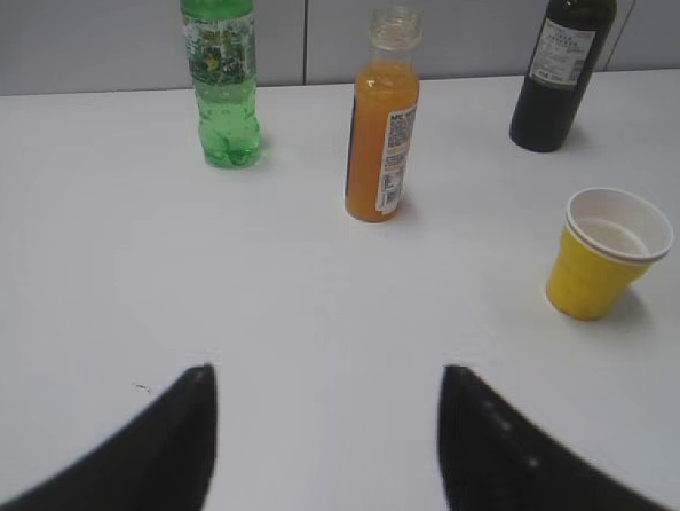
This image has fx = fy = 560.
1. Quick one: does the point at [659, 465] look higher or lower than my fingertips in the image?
Lower.
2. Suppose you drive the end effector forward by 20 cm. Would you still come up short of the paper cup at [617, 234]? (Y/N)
Y.
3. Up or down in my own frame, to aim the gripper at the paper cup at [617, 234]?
Down.
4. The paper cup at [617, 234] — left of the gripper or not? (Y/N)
N.
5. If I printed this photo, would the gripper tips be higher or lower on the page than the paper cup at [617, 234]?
Lower.
